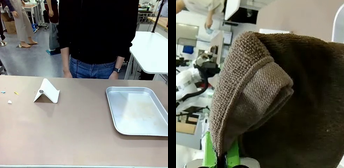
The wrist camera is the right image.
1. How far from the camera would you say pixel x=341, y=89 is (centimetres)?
16.3 centimetres
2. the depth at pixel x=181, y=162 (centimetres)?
98.7 centimetres
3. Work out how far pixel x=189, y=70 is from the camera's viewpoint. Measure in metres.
1.280 metres
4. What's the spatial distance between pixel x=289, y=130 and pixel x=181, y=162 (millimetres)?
958 millimetres
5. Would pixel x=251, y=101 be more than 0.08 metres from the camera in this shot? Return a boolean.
true
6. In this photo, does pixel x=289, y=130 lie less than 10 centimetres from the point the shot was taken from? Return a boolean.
false
